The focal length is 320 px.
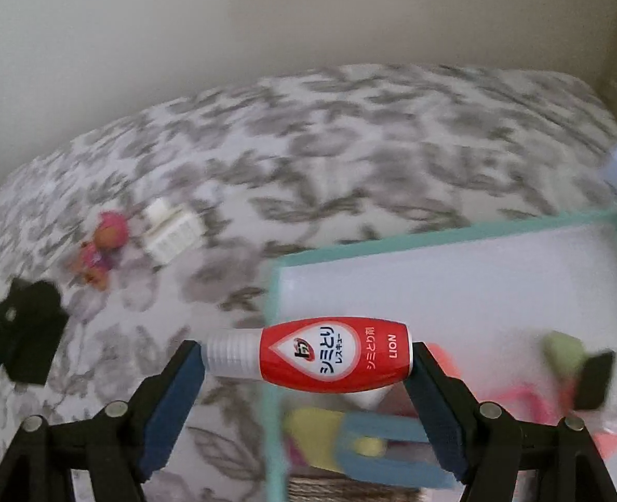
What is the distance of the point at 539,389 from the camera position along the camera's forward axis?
155 millimetres

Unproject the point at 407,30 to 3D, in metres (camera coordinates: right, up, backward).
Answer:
(0.138, 0.304, -0.349)

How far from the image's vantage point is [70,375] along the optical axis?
232 mm

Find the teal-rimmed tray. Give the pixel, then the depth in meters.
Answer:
[450,233], 0.200 meters

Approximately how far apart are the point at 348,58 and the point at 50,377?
552 millimetres

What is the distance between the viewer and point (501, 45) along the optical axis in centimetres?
33.2

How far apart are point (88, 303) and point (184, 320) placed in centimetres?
13.2

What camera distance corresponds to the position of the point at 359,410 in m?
0.177

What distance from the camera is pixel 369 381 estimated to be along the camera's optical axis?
103 millimetres

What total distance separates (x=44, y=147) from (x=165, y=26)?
1.518 feet

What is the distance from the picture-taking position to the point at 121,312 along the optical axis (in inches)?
10.08

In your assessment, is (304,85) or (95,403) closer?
(95,403)

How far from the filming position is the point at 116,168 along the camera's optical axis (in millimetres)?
377

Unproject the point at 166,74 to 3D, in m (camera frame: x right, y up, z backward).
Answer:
(-0.227, 0.289, -0.424)

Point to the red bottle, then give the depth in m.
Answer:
[320, 356], 0.104 m

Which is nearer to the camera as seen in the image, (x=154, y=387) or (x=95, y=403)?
(x=154, y=387)

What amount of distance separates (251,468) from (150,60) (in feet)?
1.799

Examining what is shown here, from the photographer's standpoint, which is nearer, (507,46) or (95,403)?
(95,403)

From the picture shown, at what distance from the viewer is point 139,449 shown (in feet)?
0.197
